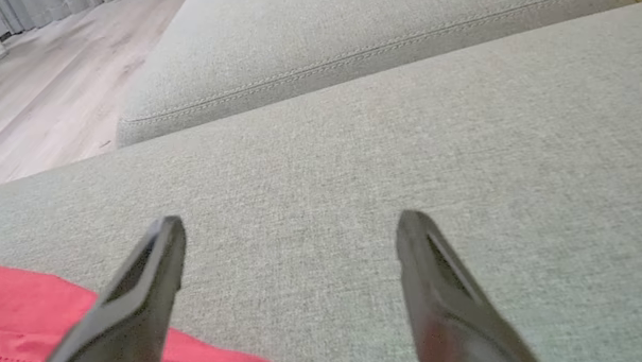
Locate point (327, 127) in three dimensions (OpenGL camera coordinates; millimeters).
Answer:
(3, 30, -294)

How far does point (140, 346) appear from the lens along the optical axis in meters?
0.079

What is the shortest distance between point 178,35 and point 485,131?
52.5 cm

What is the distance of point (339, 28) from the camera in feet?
1.724

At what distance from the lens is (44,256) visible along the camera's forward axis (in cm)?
26.3

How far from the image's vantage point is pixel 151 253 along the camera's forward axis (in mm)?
94

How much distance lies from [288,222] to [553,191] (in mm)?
103

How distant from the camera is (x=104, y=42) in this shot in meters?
2.462

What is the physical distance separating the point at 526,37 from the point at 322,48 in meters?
0.222

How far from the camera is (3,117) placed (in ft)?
6.262

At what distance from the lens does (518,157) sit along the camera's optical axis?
0.717 feet

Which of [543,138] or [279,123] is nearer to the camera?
[543,138]

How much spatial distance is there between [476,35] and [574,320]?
0.387 meters

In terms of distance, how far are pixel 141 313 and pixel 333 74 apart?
0.452 meters

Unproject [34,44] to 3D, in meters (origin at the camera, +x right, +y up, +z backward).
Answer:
(-1.701, 0.815, -2.996)

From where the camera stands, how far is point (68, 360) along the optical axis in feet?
0.233

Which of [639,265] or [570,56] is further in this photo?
[570,56]

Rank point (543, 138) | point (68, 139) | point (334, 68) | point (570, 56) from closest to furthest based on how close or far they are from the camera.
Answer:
point (543, 138) < point (570, 56) < point (334, 68) < point (68, 139)

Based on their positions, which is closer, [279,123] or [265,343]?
[265,343]

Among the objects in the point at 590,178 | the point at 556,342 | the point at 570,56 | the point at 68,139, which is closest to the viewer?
the point at 556,342

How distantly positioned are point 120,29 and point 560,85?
2704 mm

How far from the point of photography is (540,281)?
0.542 ft

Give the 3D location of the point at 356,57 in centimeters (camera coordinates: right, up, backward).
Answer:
(3.3, 11.8, -50.6)
